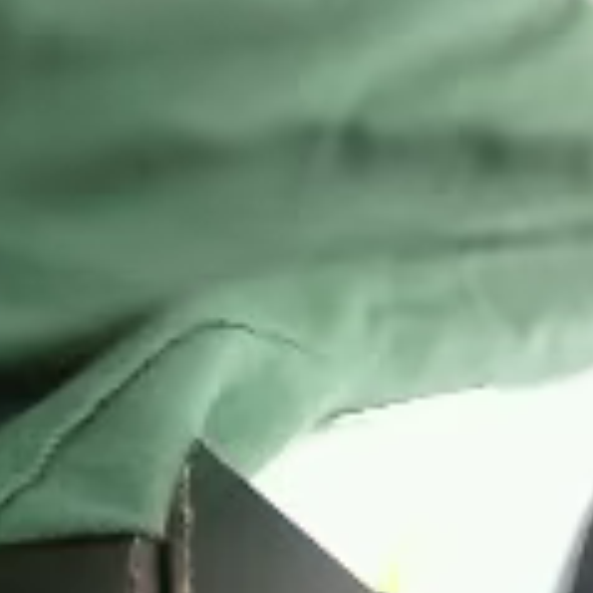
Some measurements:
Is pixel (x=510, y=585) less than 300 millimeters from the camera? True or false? False
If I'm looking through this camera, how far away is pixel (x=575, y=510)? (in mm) 682 millimeters
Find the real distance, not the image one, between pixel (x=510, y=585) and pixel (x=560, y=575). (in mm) 73 millimeters
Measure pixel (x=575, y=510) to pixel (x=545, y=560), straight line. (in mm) 32 millimeters
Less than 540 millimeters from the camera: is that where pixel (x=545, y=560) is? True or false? False
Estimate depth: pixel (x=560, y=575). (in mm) 717 millimeters
